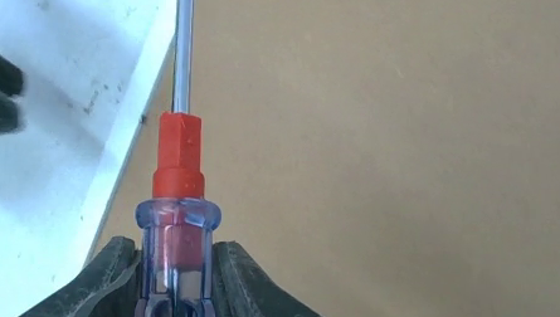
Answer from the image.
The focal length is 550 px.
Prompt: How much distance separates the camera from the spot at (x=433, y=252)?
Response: Roughly 28.1 cm.

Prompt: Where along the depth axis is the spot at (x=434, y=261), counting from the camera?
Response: 28.1 cm or so.

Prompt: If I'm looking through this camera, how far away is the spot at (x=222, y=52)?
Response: Somewhere near 30.7 cm.

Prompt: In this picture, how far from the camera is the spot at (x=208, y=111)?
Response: That's 30.6 cm.

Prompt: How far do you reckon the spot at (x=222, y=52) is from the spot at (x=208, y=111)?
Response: The distance is about 3.4 cm.

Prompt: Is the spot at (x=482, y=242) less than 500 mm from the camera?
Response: yep

